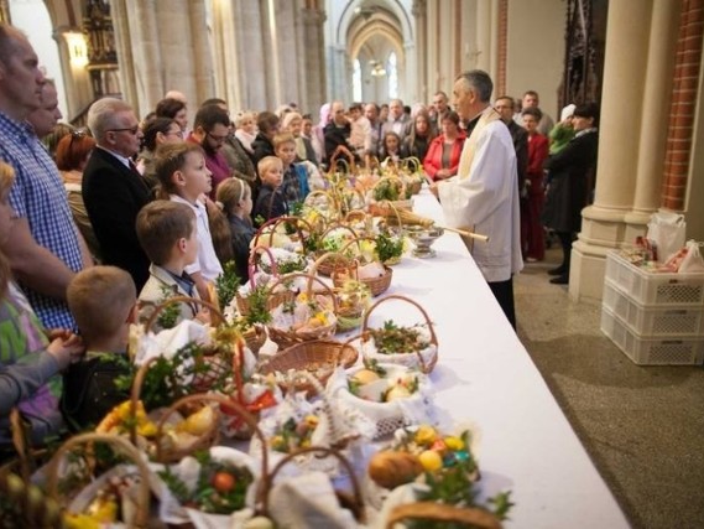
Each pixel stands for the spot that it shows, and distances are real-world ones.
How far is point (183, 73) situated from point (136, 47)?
697 millimetres

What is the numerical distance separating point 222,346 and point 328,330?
601 mm

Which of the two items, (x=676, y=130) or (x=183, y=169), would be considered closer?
(x=183, y=169)

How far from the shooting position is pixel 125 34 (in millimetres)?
8084

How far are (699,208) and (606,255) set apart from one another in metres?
0.78

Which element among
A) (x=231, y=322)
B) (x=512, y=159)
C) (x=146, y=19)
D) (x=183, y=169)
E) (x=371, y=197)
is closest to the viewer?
(x=231, y=322)

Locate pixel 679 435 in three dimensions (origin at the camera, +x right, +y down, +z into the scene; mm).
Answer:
(1893, 987, 3172)

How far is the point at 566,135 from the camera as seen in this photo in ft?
22.4

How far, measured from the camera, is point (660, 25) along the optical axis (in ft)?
14.4

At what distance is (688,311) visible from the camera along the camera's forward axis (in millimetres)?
3929

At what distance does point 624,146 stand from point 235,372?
449 centimetres

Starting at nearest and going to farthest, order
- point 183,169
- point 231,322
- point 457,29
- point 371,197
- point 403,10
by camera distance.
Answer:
point 231,322 < point 183,169 < point 371,197 < point 457,29 < point 403,10

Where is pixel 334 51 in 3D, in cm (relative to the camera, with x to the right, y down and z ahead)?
(-107, -1294, 3273)

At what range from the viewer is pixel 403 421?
61.8 inches

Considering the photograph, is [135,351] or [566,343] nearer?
[135,351]

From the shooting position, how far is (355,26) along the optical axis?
140 ft

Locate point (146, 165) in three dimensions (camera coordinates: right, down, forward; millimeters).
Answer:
(-1539, -741, 3985)

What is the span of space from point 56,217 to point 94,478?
54.1 inches

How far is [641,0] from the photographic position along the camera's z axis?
4539mm

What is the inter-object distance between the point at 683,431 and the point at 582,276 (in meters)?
2.31

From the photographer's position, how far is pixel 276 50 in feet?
51.2

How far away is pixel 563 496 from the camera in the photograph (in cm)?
139

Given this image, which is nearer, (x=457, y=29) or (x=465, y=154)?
(x=465, y=154)
